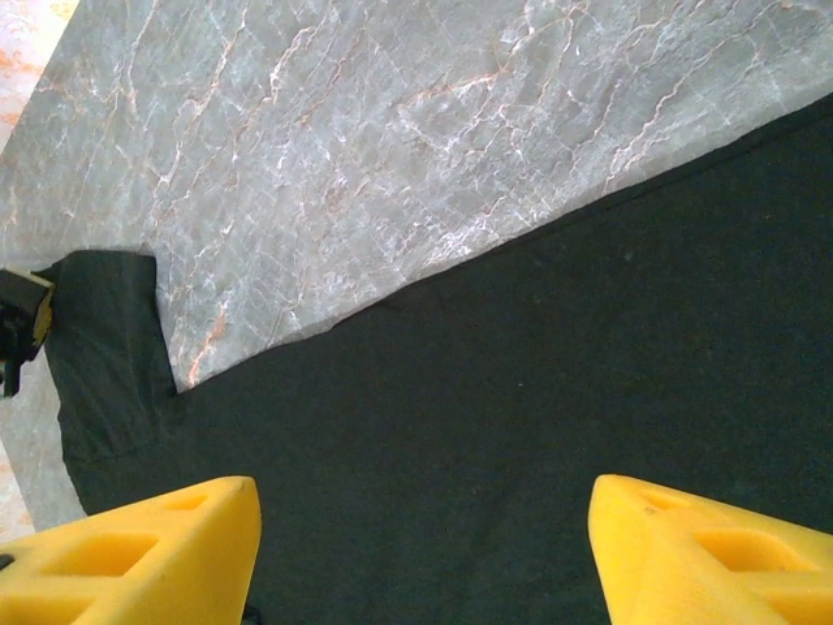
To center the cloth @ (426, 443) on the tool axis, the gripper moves 0.002 meters right and 0.098 meters down.
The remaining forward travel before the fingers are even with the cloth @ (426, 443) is 0.129 meters.
